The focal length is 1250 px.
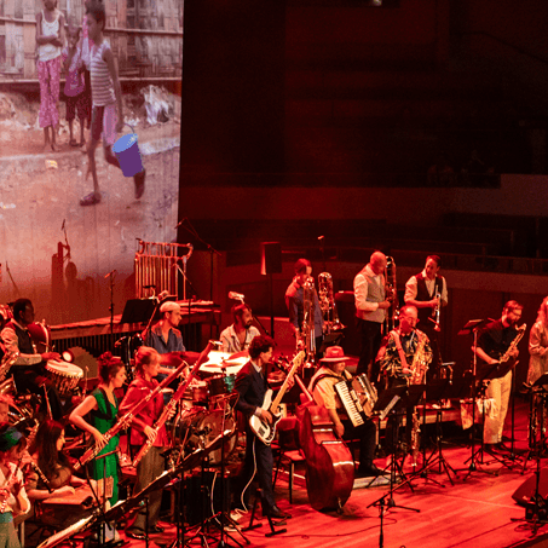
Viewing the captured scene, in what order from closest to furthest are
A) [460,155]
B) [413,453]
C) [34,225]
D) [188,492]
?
[188,492]
[413,453]
[34,225]
[460,155]

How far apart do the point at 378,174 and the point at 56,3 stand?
6.83 m

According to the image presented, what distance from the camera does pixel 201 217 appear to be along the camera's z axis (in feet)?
61.8

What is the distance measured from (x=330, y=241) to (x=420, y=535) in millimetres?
7809

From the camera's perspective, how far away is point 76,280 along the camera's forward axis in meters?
14.5

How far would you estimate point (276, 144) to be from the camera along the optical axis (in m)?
20.3

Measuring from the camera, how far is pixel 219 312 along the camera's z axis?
14183 millimetres

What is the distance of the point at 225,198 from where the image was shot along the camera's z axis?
18.9 meters

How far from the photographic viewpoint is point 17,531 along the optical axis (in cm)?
754

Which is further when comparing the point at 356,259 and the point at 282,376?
the point at 356,259

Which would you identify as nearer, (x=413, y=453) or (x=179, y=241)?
(x=413, y=453)

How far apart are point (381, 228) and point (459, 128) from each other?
3.35m

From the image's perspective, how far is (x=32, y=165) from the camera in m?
14.0

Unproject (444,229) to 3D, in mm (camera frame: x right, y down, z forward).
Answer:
(2408, -632, 17721)

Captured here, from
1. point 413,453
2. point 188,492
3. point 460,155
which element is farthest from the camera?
point 460,155

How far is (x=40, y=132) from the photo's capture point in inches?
551

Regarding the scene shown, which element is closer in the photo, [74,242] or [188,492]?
[188,492]

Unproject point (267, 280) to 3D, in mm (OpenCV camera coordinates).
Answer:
(-78, 78, 16081)

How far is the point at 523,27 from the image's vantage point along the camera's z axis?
21.2 metres

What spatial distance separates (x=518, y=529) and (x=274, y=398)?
84.4 inches

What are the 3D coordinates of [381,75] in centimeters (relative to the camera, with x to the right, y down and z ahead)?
(179, -331, 2091)

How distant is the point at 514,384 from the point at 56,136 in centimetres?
600

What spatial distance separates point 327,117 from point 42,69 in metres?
7.48
